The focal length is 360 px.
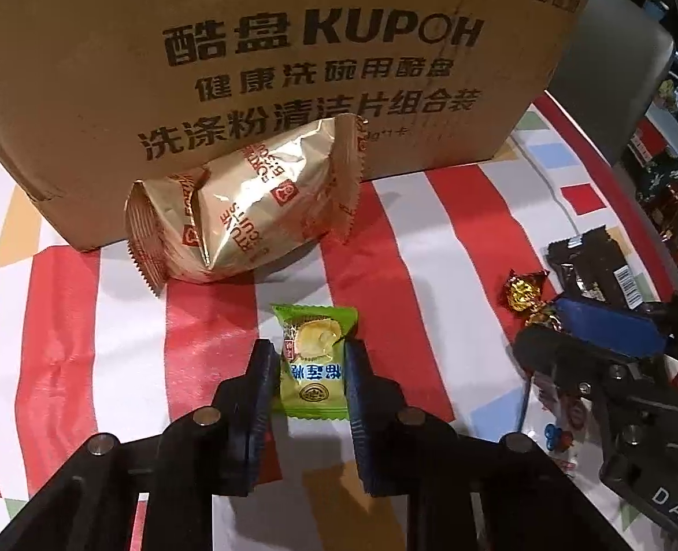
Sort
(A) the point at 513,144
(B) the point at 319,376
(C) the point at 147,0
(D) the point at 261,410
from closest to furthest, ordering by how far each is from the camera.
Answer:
(C) the point at 147,0 < (D) the point at 261,410 < (B) the point at 319,376 < (A) the point at 513,144

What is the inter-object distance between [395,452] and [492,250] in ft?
0.394

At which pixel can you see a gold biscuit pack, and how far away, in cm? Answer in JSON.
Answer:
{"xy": [244, 214], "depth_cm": 9.5}

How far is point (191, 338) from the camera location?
0.126 meters

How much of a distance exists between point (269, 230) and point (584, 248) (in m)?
0.163

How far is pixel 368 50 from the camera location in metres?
0.094

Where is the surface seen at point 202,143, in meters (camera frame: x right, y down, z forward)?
(-0.045, -0.044, 0.107)

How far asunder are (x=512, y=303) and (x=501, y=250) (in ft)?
0.106

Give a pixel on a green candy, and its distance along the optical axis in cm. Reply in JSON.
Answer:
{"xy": [316, 359], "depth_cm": 11.4}

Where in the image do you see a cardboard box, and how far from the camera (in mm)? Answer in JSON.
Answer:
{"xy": [249, 35], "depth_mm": 77}

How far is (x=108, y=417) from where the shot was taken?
106mm

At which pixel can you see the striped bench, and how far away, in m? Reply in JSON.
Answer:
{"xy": [24, 330], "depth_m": 0.112}

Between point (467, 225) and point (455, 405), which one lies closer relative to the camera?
point (455, 405)

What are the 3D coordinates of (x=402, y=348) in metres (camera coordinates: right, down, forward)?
(0.025, 0.029, 0.135)

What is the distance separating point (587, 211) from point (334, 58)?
19.0 cm

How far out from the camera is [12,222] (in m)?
0.134

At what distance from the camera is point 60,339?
0.115 m

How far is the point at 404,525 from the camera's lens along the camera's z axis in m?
0.105

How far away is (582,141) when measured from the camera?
0.224m

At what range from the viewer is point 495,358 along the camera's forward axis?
138 millimetres

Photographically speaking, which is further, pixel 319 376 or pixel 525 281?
pixel 525 281
